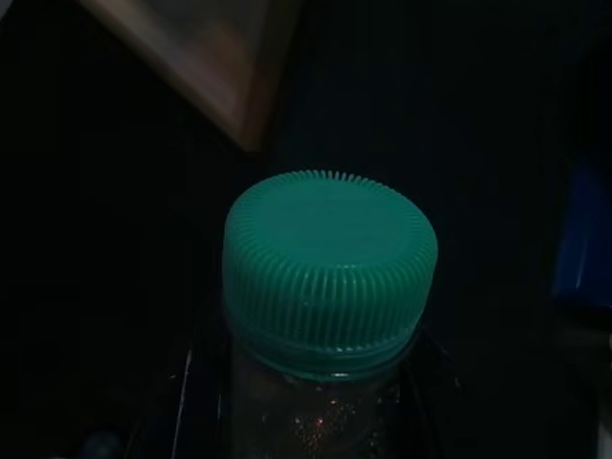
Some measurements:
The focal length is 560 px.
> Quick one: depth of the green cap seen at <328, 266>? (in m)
0.066m
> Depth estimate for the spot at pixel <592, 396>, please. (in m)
0.779m
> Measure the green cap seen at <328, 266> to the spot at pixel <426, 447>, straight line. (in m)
0.027m
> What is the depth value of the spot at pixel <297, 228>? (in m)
0.072m
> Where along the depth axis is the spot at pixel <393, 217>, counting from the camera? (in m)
0.076m
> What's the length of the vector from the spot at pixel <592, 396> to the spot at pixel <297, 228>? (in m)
0.830m
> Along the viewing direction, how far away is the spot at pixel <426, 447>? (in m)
0.073m
